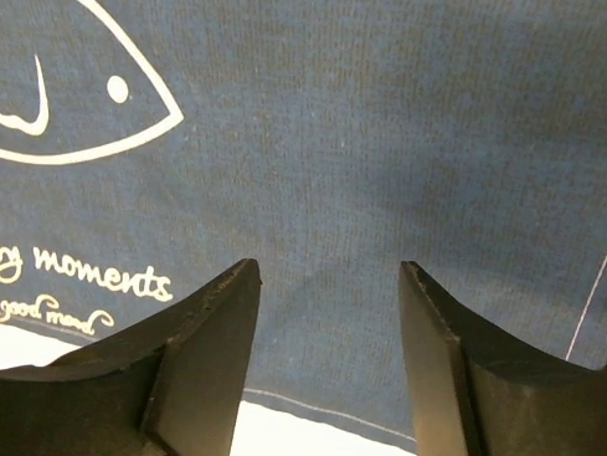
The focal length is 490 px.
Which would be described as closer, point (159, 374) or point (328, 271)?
point (159, 374)

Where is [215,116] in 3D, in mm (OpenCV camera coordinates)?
(-37, -47, 207)

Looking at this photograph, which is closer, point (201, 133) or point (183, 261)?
point (201, 133)

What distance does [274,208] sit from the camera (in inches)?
8.77

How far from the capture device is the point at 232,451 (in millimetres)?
357

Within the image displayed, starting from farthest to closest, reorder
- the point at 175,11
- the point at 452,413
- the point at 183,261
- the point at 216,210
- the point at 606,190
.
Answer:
the point at 183,261
the point at 216,210
the point at 175,11
the point at 606,190
the point at 452,413

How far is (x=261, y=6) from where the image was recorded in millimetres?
174

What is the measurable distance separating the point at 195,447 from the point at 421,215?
133mm

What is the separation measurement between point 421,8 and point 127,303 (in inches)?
9.27

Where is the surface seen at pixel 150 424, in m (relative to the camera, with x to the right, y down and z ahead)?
(-0.021, 0.028, 0.072)

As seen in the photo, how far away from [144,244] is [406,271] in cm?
17.6

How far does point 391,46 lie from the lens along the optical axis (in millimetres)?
165

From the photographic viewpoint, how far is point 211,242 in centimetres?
24.9

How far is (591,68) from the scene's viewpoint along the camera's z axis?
5.72 inches

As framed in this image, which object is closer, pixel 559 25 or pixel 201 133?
pixel 559 25

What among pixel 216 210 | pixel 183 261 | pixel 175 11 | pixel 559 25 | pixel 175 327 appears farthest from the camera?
pixel 183 261

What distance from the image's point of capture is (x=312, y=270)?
234 millimetres

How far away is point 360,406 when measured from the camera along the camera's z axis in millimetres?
277

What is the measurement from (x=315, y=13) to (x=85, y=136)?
0.439ft

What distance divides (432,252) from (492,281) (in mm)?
28

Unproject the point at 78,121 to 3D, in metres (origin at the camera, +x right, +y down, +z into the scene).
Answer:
(-0.105, -0.050, 0.236)

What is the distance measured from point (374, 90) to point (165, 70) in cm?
8.9

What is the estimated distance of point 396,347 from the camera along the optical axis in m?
0.242
